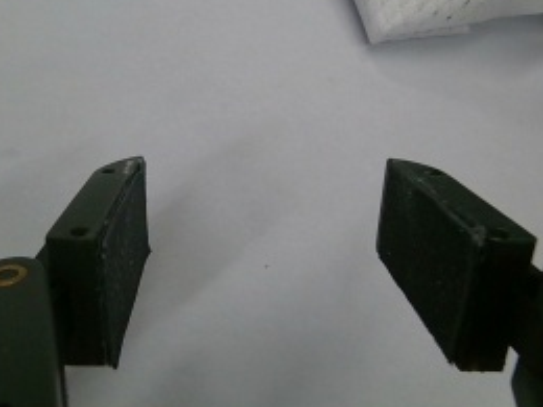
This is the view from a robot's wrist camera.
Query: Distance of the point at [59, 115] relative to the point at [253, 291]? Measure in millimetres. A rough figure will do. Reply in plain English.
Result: approx 79 millimeters
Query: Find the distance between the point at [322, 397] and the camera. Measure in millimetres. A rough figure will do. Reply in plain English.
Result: Its depth is about 134 millimeters.
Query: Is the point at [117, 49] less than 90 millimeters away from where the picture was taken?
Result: No
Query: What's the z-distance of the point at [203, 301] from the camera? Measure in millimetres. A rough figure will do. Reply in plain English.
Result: It's roughly 130 millimeters from the lens.
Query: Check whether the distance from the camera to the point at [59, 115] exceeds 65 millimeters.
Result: Yes
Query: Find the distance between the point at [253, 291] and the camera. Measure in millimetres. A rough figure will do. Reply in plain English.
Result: Around 136 millimeters.
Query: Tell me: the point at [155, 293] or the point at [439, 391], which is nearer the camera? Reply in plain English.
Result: The point at [155, 293], I think.
